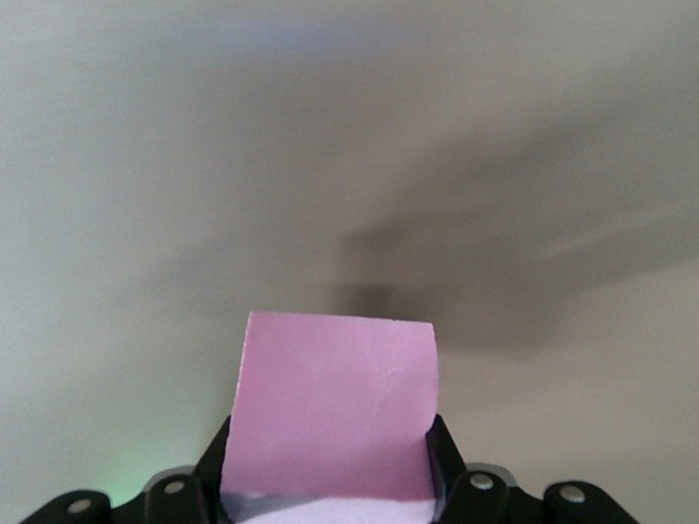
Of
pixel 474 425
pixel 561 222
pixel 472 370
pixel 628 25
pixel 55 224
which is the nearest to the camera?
pixel 628 25

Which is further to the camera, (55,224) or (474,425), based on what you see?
(474,425)

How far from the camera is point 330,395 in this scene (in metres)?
0.136

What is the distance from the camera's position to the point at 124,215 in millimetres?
194

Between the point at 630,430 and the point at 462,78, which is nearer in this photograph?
the point at 462,78

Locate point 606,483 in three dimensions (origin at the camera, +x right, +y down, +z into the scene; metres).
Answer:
(0.158, 0.136, 0.287)

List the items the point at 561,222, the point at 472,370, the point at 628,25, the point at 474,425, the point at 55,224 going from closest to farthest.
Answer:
the point at 628,25 < the point at 561,222 < the point at 55,224 < the point at 472,370 < the point at 474,425

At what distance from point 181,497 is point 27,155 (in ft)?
0.465

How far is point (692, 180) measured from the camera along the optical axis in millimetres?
156

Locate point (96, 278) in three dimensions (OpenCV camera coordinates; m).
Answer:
(-0.114, 0.008, 0.219)

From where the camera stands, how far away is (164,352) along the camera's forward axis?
0.248 metres

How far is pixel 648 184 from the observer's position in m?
0.159

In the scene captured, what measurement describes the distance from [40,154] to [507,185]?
0.170 meters

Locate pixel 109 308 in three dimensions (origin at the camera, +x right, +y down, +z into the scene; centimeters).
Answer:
(-11.3, 2.2, 23.1)

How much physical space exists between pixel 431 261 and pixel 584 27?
95 millimetres

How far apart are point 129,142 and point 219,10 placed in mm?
60

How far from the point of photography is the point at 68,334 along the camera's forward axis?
0.247 metres

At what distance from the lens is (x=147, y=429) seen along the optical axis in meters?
0.300

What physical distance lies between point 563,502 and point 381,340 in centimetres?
6.6

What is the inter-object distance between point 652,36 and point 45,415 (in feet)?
1.180

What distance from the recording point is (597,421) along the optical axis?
24.8 centimetres

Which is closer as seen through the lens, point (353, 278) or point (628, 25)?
point (628, 25)

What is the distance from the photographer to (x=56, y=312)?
238 millimetres
